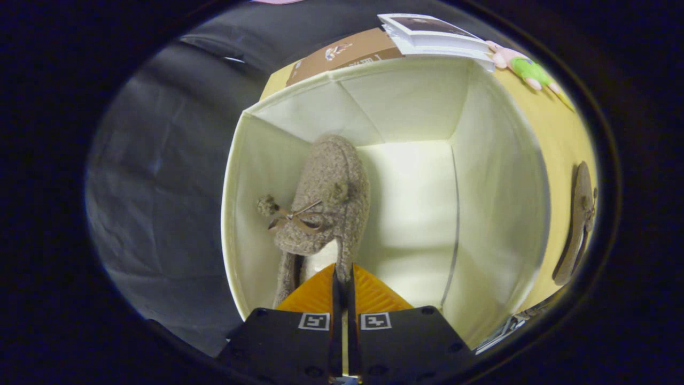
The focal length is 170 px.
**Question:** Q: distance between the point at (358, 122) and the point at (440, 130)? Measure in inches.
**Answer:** Around 3.8in

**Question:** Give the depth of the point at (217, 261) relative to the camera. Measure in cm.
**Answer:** Around 43.2cm

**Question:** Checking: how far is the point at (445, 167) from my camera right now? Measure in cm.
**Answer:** Around 19.8cm

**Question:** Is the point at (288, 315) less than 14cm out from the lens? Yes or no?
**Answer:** Yes

